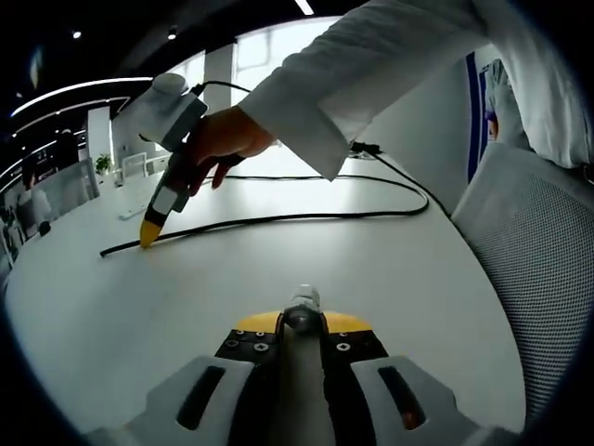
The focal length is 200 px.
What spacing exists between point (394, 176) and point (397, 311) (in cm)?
56.1

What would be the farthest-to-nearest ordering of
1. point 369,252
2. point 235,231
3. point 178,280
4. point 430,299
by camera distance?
1. point 235,231
2. point 369,252
3. point 178,280
4. point 430,299

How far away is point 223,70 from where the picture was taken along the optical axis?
7.499 feet

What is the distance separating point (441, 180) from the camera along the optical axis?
180.7 centimetres

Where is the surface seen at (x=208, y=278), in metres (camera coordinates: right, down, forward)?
(-0.082, 0.048, 0.156)

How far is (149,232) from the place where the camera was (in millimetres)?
181

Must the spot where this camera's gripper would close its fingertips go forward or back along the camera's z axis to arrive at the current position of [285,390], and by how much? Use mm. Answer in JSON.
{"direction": "back", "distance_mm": 40}

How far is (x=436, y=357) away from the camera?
0.08 m

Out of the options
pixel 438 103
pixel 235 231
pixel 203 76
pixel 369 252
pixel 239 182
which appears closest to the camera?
pixel 369 252

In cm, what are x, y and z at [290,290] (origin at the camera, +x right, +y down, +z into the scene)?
(-0.8, 5.2, 14.8)

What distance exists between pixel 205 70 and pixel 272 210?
3.81 m

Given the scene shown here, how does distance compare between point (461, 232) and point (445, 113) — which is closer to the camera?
point (461, 232)

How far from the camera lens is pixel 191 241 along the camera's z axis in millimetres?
212

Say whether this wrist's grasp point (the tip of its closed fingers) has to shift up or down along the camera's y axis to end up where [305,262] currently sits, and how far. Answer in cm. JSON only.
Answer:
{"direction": "up", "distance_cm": 2.3}

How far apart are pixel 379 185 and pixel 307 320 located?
16.83 inches

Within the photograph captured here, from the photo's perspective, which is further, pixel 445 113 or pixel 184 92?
pixel 445 113

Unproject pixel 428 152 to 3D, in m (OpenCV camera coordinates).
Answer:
(1.415, -0.792, 1.736)

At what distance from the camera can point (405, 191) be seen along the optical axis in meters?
0.41

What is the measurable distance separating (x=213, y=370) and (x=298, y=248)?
6.28 inches

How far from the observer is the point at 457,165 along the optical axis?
162.4 centimetres

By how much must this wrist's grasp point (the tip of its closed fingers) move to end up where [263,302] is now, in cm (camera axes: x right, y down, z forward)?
(-3.1, -0.1, 2.0)

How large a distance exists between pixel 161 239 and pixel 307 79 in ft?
0.83

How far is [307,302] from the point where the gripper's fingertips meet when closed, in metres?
0.009

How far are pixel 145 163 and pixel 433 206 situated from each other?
12.361 ft

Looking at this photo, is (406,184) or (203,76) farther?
(203,76)

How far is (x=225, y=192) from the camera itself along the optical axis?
0.39 m

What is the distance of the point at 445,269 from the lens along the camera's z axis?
0.16 m
